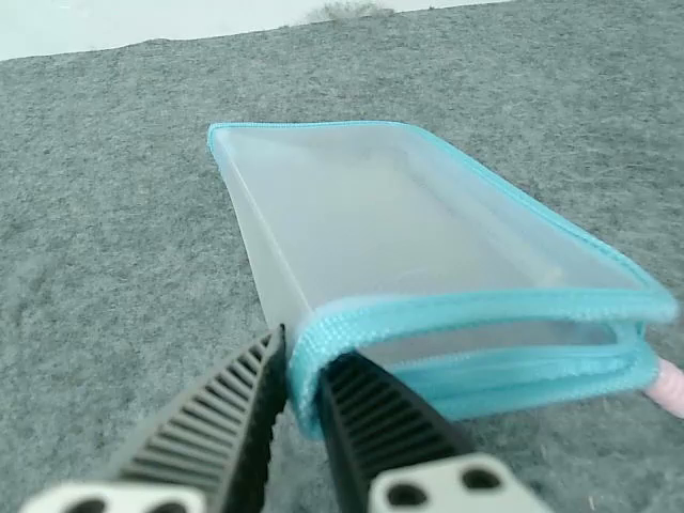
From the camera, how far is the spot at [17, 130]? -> 33.7 centimetres
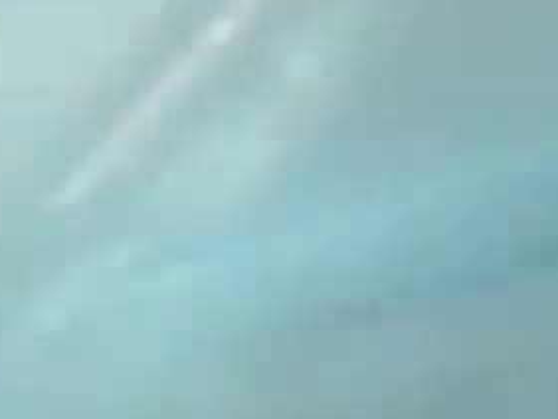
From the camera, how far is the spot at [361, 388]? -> 16.5 centimetres
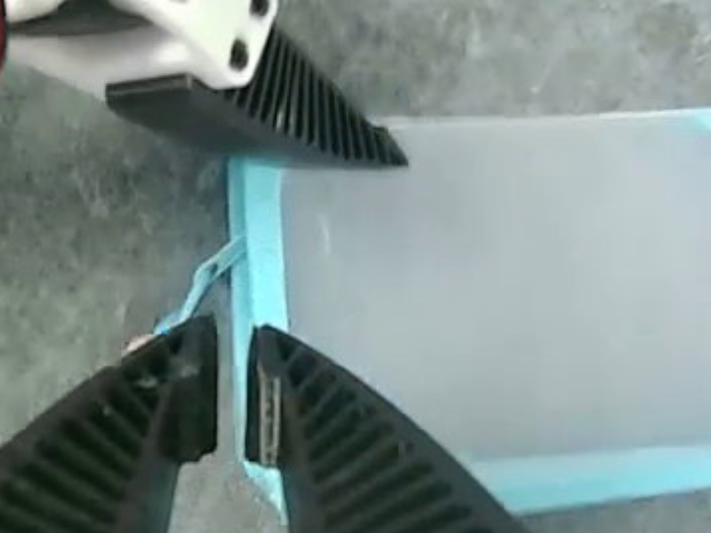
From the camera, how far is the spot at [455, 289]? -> 29.3 centimetres
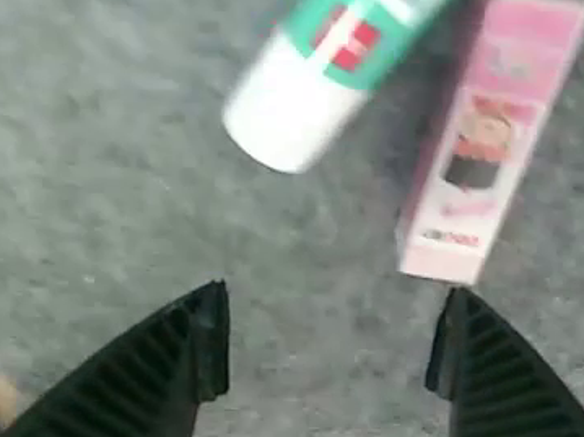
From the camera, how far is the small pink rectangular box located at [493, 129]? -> 13.3 centimetres
